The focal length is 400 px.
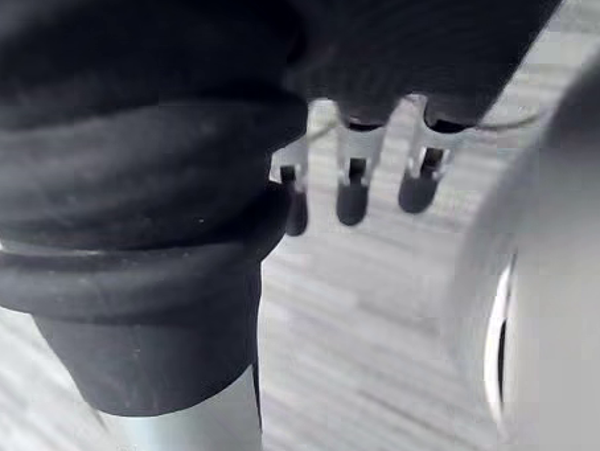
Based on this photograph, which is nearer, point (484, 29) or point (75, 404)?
point (484, 29)

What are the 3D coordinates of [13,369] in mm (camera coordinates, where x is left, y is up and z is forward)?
(716, -363, 1006)

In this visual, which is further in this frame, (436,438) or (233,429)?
(436,438)

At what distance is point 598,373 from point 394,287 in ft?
1.582

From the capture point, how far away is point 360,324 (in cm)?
65.5

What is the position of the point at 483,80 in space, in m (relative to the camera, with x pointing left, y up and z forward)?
(-0.040, 0.031, 0.090)

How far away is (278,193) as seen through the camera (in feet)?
0.204

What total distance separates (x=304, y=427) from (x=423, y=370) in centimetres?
23.2

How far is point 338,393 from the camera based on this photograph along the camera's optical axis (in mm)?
649

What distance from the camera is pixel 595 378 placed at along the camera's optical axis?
0.163m

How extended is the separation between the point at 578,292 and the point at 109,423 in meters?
0.189

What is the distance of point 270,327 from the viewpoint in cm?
72.7

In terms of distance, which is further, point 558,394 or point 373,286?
point 373,286

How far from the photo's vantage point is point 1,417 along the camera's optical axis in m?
0.993

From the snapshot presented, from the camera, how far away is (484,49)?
79 millimetres

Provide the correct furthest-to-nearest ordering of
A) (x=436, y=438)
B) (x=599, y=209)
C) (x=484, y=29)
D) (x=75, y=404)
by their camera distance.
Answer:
(x=75, y=404)
(x=436, y=438)
(x=599, y=209)
(x=484, y=29)

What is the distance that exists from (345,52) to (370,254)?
614 mm

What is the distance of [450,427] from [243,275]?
0.635 meters

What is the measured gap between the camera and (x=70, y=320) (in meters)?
0.055

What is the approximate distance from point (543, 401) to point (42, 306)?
0.217 m

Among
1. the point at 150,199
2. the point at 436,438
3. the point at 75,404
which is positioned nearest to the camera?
the point at 150,199

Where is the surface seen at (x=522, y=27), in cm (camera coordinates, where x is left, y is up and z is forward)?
(-4.0, 3.5, 7.4)

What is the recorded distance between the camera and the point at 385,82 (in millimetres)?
85
